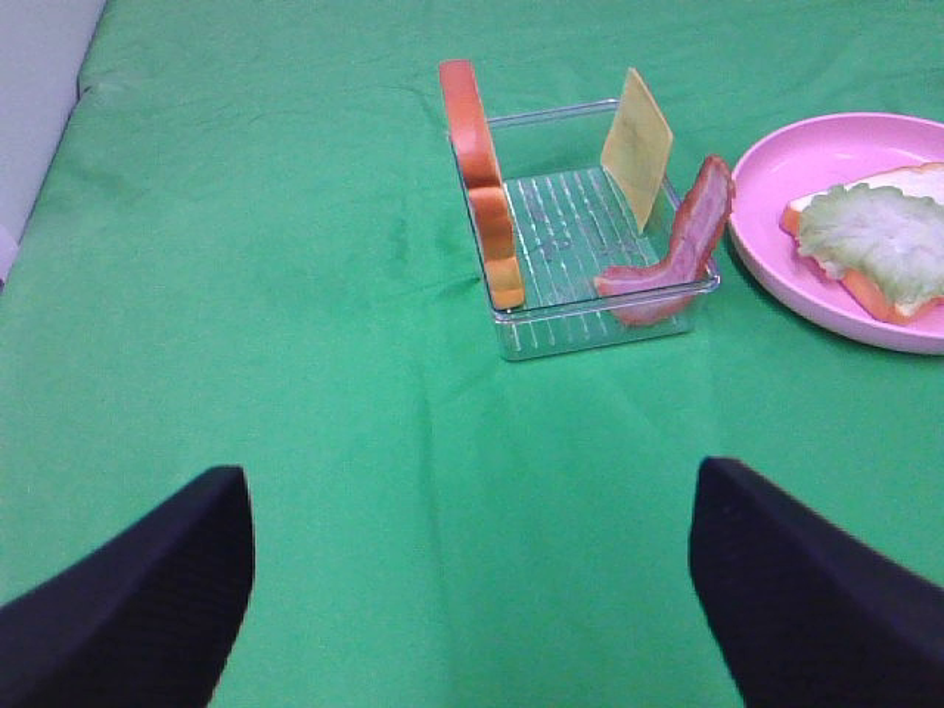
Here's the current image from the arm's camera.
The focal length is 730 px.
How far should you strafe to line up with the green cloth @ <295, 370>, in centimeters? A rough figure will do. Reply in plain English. In the left-right direction, the green cloth @ <295, 370> is displaced from the claw by 10 cm left.
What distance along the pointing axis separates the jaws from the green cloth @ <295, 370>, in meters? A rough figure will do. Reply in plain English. Ignoring sideways offset, the green cloth @ <295, 370> is ahead of the fingertips along the approach axis by 0.31 m.
